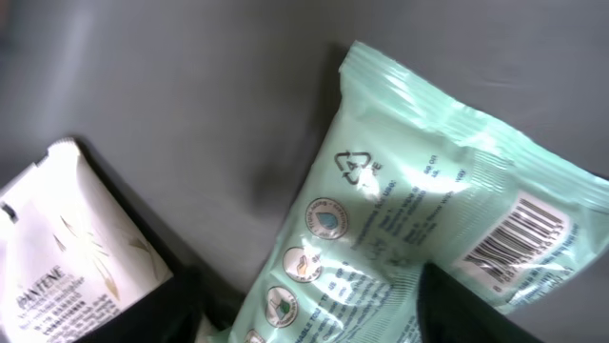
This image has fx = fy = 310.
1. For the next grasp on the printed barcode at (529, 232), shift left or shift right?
Should be right.
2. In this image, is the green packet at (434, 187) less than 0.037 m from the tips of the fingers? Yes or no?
No
